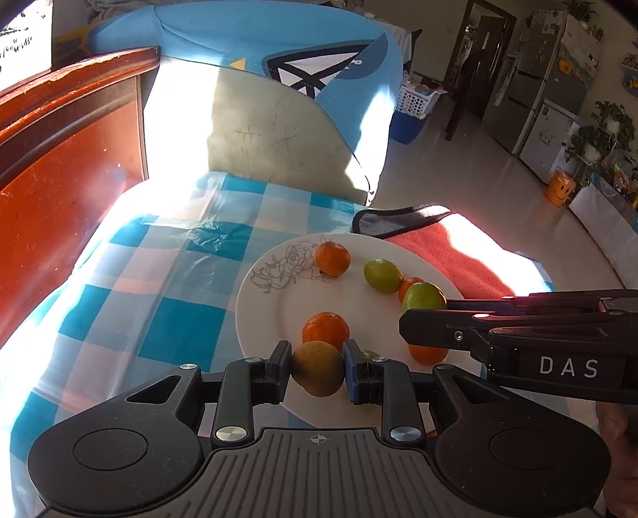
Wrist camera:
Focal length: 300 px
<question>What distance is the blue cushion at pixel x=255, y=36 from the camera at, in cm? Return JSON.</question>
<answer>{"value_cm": 23.6}</answer>
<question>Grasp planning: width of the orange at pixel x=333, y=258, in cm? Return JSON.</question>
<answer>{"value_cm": 3.2}</answer>
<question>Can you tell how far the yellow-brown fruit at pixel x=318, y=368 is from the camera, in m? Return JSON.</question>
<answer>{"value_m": 0.134}</answer>
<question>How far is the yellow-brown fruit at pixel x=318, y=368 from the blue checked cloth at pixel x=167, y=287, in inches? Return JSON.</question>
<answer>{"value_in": 6.3}</answer>
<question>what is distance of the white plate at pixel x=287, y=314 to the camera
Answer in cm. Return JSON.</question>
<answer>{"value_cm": 22.7}</answer>
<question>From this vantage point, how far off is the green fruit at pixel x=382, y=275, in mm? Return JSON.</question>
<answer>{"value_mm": 250}</answer>
